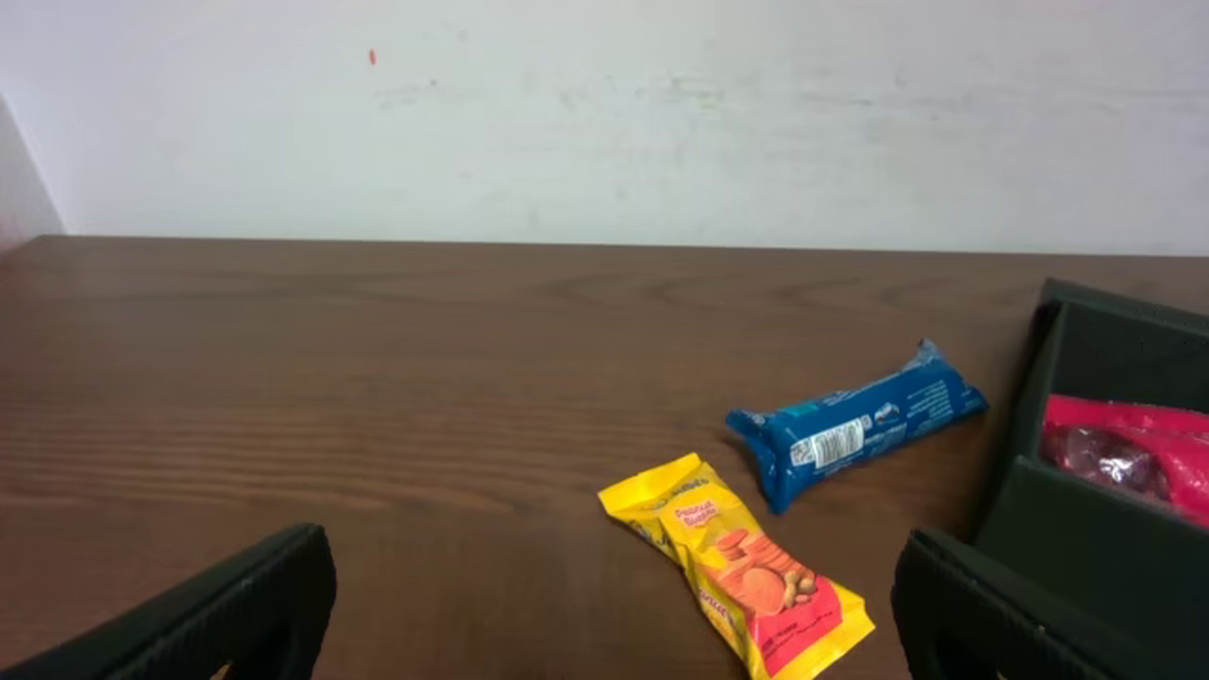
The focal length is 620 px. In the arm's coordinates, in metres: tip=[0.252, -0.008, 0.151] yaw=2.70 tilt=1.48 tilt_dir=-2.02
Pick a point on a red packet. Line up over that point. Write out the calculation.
Red packet: pixel (1134, 450)
Spot straight below the gripper: below the picture
Gap right in the picture ≈ 0.258 m
Gap up in the picture ≈ 0.160 m
Picture right, in the arm's axes = (cos(yaw), sin(yaw)) = (cos(2.70), sin(2.70)) = (-0.904, 0.427)
Picture up, in the arm's axes = (-sin(yaw), cos(yaw)) = (-0.427, -0.904)
Move = gap right × picture right + gap up × picture up = 0.258 × (-0.904, 0.427) + 0.160 × (-0.427, -0.904) = (-0.302, -0.034) m
New position = tip + move = (0.252, -0.008) + (-0.302, -0.034) = (-0.050, -0.042) m
Distance to move = √((-0.302)² + (-0.034)²) = 0.304 m
Lined up before the move (within 0.02 m)? 0.304 ≥ 0.02, so no
